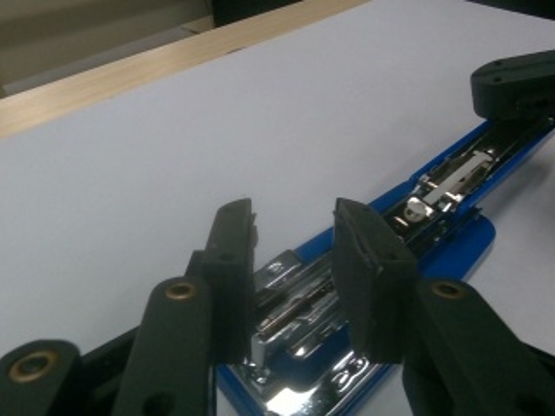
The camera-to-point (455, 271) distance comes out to 15.5 cm.
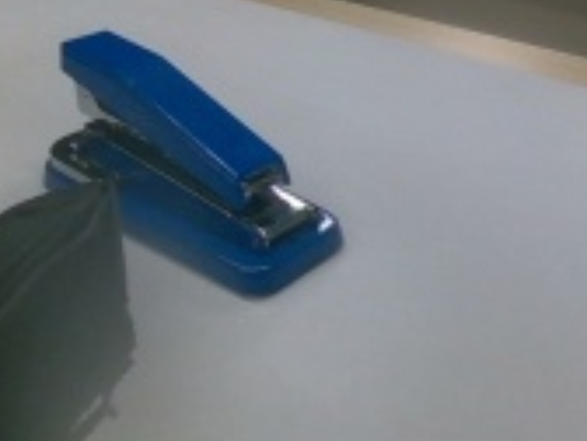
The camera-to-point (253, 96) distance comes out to 41.2 cm.
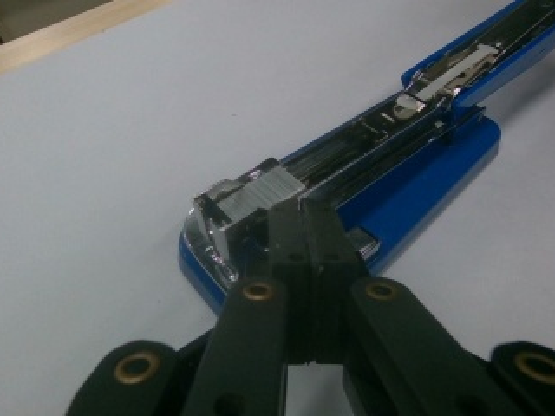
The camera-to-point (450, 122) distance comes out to 14.3 cm.
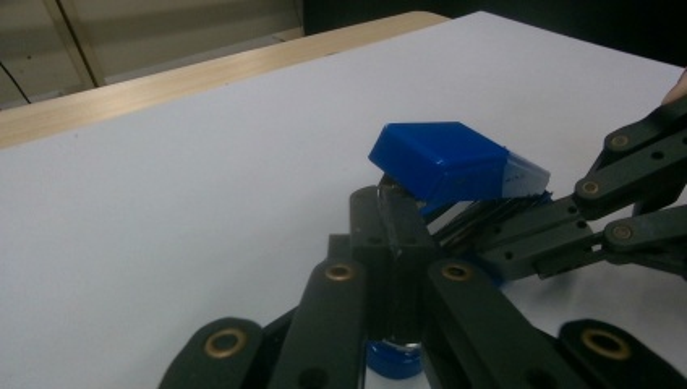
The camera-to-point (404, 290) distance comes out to 6.3 cm.
